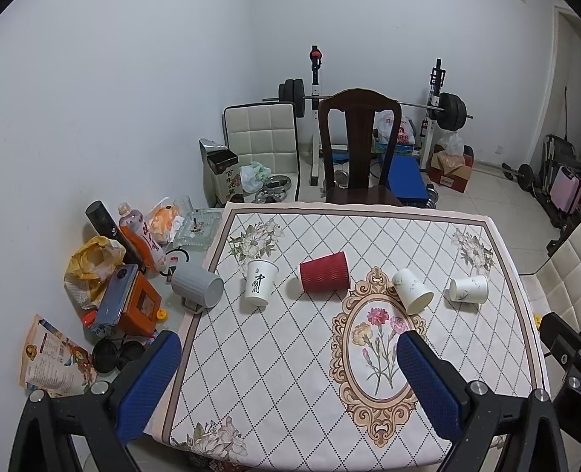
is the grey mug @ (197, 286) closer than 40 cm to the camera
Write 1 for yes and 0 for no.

0

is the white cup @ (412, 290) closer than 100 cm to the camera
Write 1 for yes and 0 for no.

1

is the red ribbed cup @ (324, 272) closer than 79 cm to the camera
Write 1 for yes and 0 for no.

1

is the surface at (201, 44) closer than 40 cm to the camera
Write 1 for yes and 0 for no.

0

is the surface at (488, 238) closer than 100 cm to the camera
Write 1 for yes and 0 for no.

1

